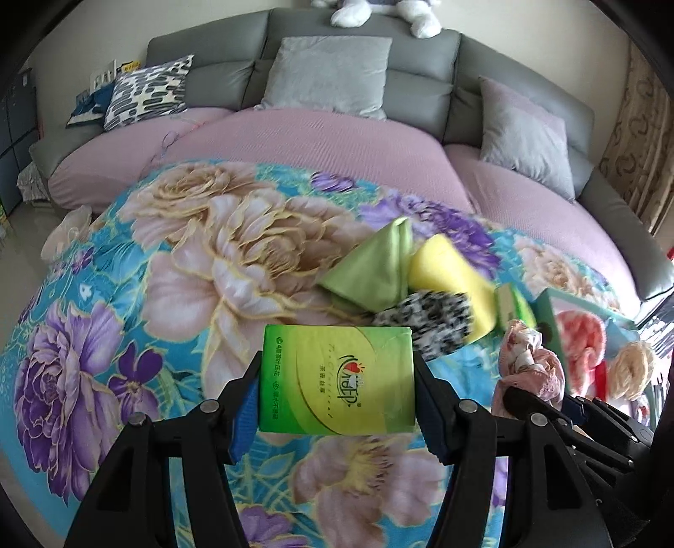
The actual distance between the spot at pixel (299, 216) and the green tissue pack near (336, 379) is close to 9.5 inches.
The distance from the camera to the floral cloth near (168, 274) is 8.7 inches.
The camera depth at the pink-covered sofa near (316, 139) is 18.9 inches.
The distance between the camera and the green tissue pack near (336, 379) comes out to 3.8 inches.
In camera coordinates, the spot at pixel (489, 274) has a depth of 11.1 inches.
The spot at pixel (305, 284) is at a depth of 9.3 inches.
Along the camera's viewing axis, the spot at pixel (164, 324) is 7.5 inches out.
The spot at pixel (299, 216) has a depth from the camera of 11.8 inches.
